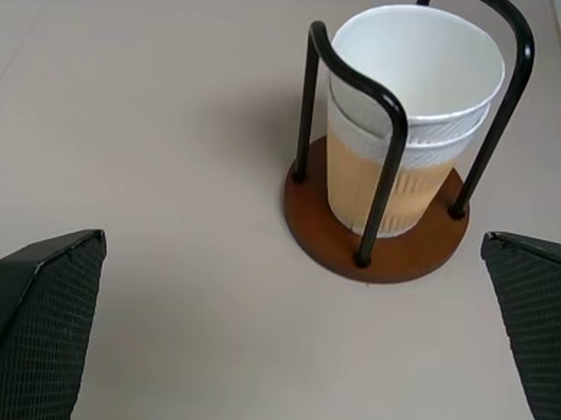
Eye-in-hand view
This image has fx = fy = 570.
The image puts pixel (108,111) at a depth of 36.1 centimeters.
distance from pixel (453,200) to pixel (108,111) is roughly 21.8 centimeters
The image puts pixel (423,13) at a depth of 25.4 centimeters.
